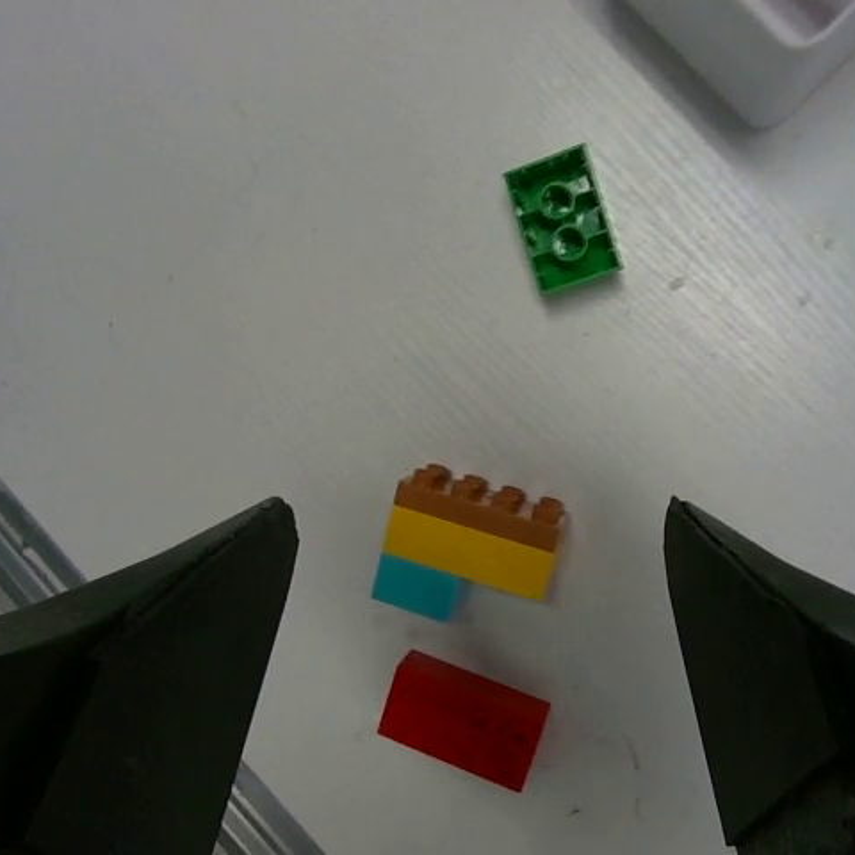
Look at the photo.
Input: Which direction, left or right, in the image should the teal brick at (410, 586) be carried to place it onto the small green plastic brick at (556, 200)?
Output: right
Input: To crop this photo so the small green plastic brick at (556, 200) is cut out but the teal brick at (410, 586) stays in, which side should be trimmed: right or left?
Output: right
